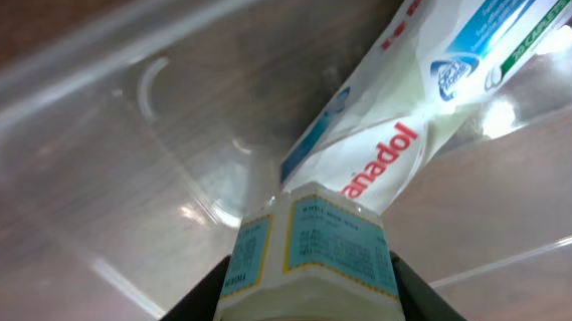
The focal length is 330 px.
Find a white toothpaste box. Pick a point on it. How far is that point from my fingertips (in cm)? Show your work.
Where the fingertips would meet: at (310, 270), depth ~ 9.5 cm
White toothpaste box: at (471, 22), depth ~ 10.6 cm
Ahead = object depth - fingertip depth = 10.6 - 9.5 = 1.1 cm
Right of the fingertips ~ 5.3 cm
Down from the fingertips ~ -7.7 cm
Straight-line distance = sqrt(ahead**2 + right**2 + down**2) = sqrt(1.1**2 + 5.3**2 + (-7.7)**2) = 9.4 cm
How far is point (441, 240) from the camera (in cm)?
21.8
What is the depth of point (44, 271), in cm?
20.3
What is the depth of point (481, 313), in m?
0.270
